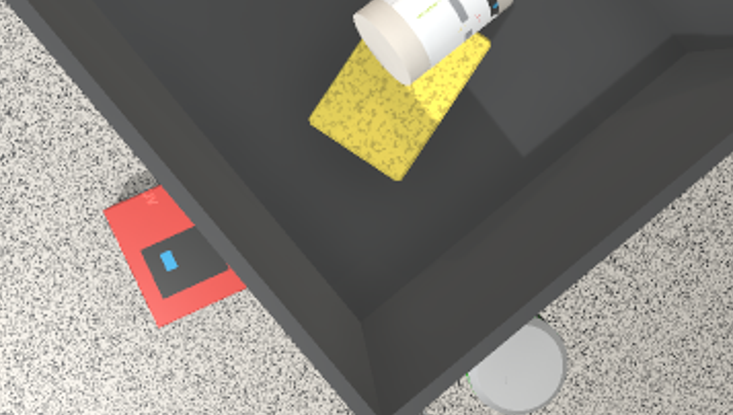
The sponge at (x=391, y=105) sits five hundred six millimetres from the camera.
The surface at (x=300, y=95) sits five hundred thirty-nine millimetres from the camera.
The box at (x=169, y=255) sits five hundred twenty-four millimetres from the camera.
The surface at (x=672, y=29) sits five hundred forty-seven millimetres from the camera.
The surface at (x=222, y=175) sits four hundred ninety millimetres from the camera.
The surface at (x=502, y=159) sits five hundred fifty-four millimetres from the camera.
